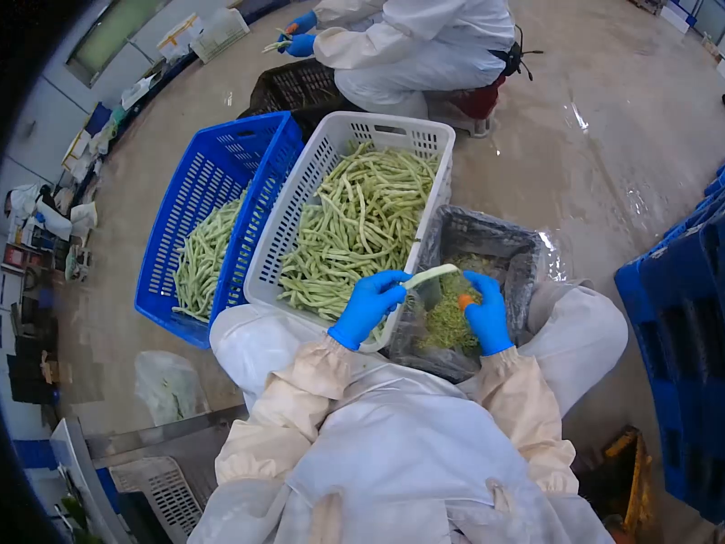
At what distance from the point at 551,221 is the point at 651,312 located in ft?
1.44

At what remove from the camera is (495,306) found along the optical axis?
1.280 feet

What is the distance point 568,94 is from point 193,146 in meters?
1.46

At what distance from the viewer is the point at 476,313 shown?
391mm

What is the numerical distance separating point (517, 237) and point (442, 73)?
0.48 m

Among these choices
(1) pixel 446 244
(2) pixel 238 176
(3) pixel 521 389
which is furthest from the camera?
(2) pixel 238 176

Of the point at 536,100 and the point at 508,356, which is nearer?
the point at 508,356

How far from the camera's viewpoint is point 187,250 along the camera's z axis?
0.81 metres

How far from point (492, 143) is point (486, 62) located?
327 mm

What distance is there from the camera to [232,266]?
0.60 meters

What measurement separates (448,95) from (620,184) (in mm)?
676

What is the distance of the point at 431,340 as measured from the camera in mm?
727

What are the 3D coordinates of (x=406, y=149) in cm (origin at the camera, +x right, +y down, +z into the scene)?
(11.4, -35.2, 73.9)

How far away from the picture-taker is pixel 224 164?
36.91 inches

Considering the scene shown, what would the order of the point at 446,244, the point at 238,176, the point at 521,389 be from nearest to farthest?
the point at 521,389
the point at 446,244
the point at 238,176

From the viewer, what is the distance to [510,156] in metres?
0.80

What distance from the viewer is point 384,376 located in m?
0.43

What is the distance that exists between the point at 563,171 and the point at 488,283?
675 millimetres

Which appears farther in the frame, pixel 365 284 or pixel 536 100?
pixel 536 100

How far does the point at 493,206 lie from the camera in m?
0.81

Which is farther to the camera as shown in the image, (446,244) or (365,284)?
(446,244)

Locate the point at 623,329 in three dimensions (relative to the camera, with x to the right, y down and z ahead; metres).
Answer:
(0.398, 0.083, 0.282)

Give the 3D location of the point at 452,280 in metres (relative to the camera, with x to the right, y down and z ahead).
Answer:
(0.254, 0.023, 0.758)
